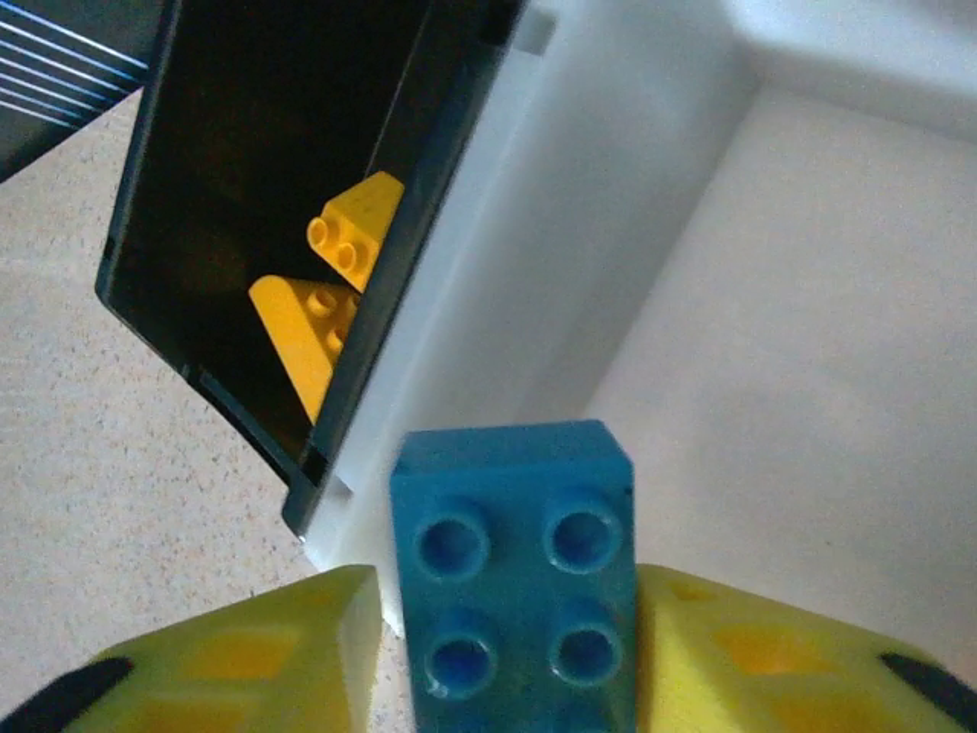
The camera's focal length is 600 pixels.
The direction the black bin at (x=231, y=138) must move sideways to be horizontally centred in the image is right.
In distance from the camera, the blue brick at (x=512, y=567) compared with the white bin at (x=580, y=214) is closer.
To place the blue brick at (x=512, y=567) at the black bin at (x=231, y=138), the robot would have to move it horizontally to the left in the image.
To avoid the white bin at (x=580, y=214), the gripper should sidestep left.
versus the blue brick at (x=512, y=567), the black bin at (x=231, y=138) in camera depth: farther
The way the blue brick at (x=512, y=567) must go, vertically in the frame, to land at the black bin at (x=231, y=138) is up.
